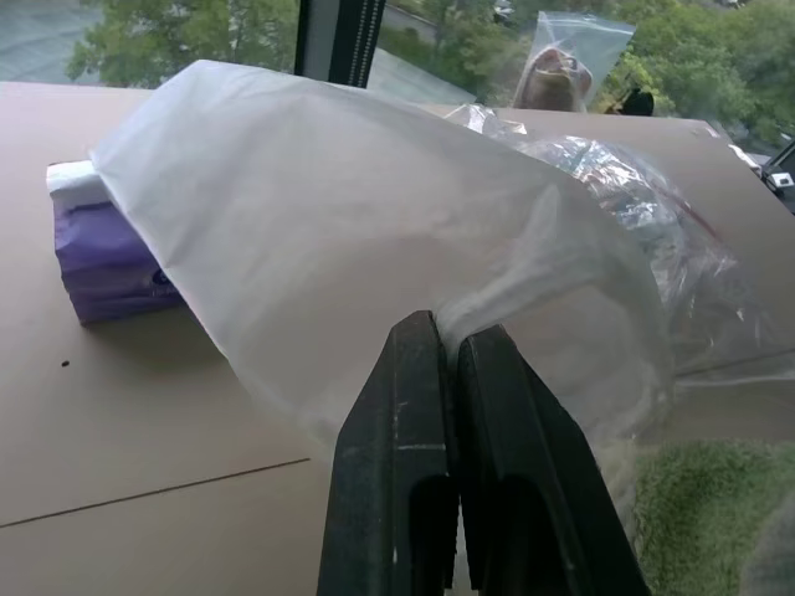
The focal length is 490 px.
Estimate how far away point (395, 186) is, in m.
0.12
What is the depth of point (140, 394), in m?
0.26
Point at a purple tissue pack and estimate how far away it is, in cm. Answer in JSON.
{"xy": [107, 262], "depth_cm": 24.9}
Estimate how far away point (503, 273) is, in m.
0.09
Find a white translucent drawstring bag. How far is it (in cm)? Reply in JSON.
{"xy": [360, 236], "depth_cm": 12.2}
